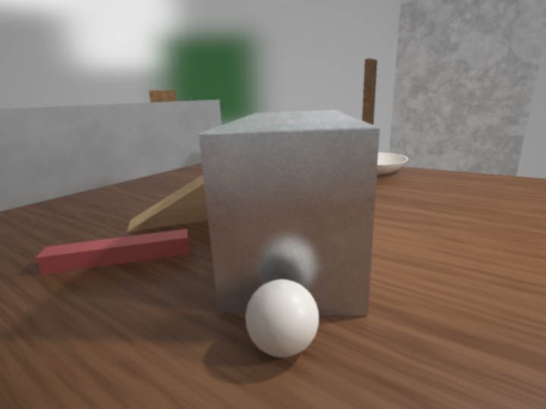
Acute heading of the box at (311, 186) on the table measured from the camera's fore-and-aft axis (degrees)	6
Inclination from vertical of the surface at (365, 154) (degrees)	0
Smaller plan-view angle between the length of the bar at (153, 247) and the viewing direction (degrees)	77
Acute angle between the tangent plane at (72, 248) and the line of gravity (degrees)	89
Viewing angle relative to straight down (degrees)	72
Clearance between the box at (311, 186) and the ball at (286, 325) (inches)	0.3
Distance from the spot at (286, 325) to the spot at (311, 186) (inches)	3.1
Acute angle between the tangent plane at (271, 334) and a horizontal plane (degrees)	77
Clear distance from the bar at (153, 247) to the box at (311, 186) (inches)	2.1
